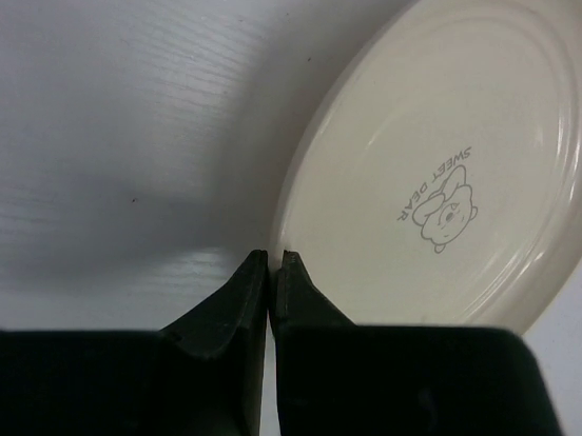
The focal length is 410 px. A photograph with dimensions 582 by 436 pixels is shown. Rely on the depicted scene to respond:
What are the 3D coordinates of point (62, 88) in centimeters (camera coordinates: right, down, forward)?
(-6.5, -3.6, 11.5)

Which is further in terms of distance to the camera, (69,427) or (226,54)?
(226,54)

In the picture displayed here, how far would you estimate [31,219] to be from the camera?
12.4 centimetres

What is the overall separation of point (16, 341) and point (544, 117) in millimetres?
215

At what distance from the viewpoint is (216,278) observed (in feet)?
0.52

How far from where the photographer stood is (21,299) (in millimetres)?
132

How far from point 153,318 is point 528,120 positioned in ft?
0.59

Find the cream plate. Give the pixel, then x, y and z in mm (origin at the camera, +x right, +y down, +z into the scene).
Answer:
(456,166), at (71, -22, 177)

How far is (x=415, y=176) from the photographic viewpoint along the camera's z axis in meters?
0.17

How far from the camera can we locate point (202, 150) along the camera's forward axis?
0.14 metres

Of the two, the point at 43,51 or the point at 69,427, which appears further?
the point at 43,51

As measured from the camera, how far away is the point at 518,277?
9.15 inches

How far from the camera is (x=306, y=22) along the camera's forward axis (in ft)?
0.44

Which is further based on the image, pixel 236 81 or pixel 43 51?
pixel 236 81

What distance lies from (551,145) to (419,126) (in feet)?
0.29

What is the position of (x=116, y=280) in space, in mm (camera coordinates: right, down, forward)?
(-61, 22, 143)

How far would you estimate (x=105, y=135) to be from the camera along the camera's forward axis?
0.406ft

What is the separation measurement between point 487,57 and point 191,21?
0.11 metres
